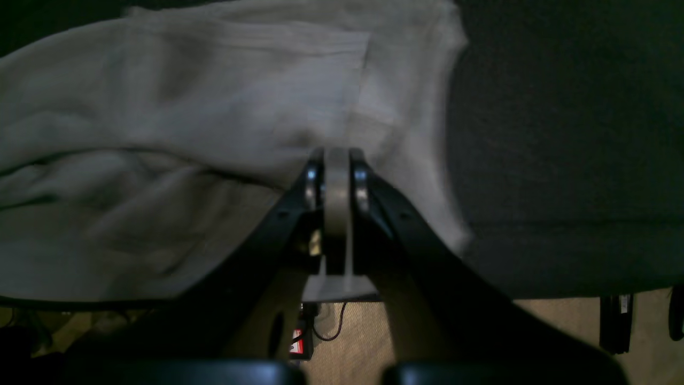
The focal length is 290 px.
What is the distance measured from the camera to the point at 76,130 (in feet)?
0.629

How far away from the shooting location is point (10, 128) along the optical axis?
19.1cm

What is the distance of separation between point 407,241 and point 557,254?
193 millimetres

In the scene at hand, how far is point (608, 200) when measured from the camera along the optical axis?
0.200 metres

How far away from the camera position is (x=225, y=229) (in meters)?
0.195

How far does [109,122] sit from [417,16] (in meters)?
0.217

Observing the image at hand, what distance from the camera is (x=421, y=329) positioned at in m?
0.061

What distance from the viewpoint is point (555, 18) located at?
0.645 feet

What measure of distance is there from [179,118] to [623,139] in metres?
0.298

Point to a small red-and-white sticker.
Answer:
[298,345]

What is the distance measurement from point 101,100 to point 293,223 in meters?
0.199

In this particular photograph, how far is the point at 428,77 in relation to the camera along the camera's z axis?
19.5 cm

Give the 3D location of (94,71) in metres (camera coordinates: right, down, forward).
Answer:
(-0.166, -0.081, 0.193)

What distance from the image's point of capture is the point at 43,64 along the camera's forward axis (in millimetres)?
192

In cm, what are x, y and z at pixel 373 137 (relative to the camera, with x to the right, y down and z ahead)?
(1.9, -3.6, 18.7)
